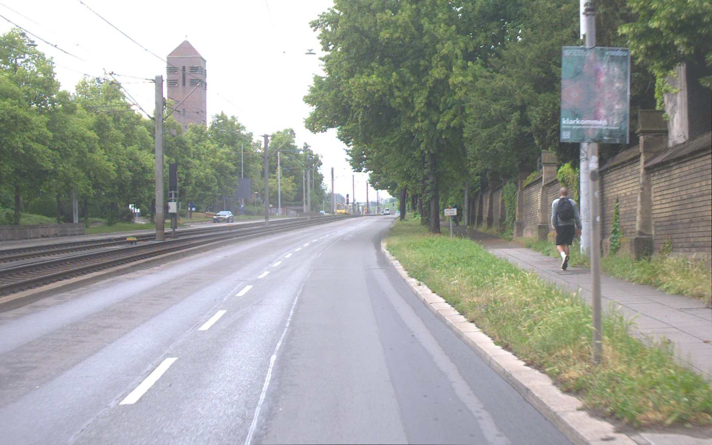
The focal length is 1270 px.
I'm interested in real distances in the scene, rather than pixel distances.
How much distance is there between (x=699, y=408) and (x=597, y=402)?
1.33 meters

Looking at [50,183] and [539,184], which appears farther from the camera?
[50,183]

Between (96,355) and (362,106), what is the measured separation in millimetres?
46158

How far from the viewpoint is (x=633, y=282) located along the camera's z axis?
2374 centimetres

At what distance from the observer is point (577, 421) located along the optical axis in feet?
29.3

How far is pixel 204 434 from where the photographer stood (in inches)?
348

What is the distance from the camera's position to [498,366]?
485 inches

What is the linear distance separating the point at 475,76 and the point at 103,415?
45.2m

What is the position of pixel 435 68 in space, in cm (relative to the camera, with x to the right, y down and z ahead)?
(360, -647, 5549)

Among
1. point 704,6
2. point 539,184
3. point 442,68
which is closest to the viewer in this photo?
point 704,6

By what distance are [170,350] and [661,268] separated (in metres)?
10.4

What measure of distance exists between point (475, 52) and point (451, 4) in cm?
822

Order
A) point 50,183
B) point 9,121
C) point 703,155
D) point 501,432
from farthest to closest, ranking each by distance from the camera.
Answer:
point 50,183, point 9,121, point 703,155, point 501,432

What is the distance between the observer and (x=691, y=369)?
10050mm

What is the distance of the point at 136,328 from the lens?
16834mm

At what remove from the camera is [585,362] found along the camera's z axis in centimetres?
1094

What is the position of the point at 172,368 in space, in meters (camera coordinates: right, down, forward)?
(-1.81, 1.49, 12.71)

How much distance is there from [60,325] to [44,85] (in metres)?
60.6

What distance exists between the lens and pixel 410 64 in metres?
58.0

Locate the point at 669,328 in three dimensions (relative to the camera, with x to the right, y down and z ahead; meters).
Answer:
(3.64, 1.27, 14.67)

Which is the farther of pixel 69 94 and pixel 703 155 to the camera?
pixel 69 94

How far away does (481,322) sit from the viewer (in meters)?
15.8

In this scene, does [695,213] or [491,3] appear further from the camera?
[491,3]
